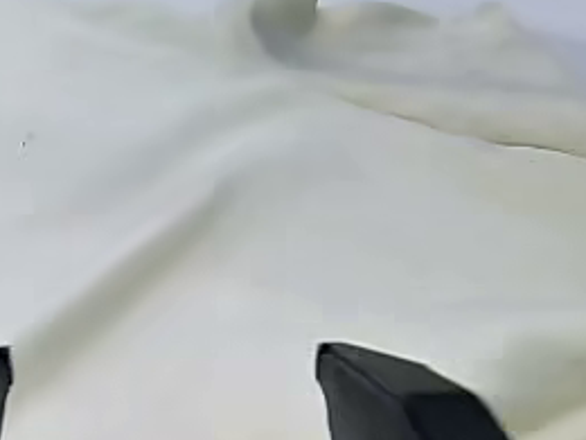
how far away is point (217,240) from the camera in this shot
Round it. 0.20 m.
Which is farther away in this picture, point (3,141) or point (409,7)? Point (409,7).
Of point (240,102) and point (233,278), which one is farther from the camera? Point (240,102).
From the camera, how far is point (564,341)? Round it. 0.16 m.
